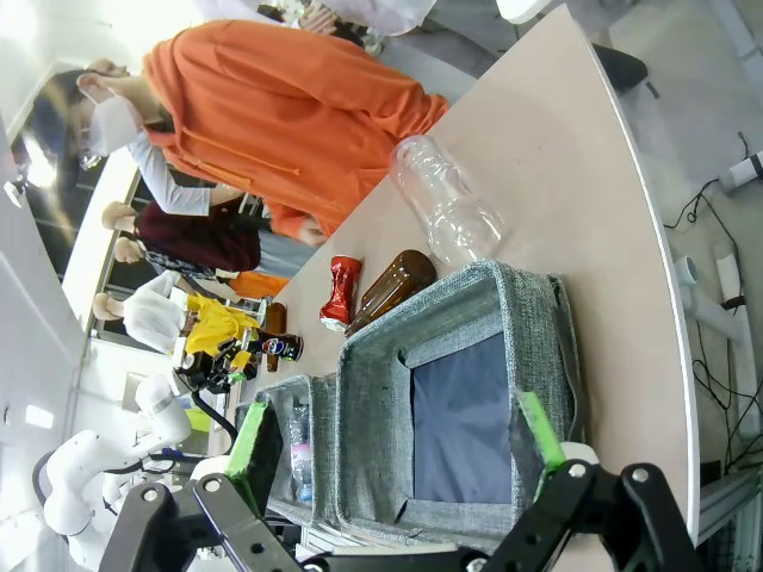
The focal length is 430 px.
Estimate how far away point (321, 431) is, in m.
0.56
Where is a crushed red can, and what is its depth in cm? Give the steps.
Location: (346, 268)
Endpoints: (333, 329), (346, 256)
Apparent span = √((346 - 333)² + (329 - 256)²) = 74 px
True span ≈ 12.6 cm
Distance from the camera = focal length × true span / apparent span = 430 × 12.6 / 74 = 73.2 cm
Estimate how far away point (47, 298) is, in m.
3.48
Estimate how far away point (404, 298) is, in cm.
54.3
